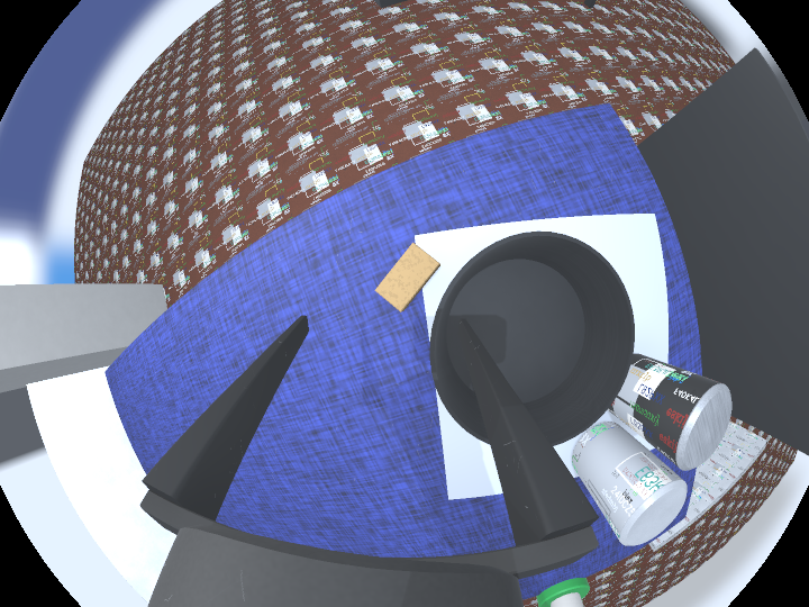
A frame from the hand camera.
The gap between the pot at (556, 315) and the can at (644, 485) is 0.055 meters.
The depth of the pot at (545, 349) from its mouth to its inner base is 0.064 meters.
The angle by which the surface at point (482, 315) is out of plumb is 90 deg.
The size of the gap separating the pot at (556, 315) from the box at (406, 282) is 0.020 meters.
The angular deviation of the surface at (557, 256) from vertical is 8 deg.
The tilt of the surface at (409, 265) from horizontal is 0 deg.
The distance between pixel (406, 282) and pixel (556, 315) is 0.134 meters.
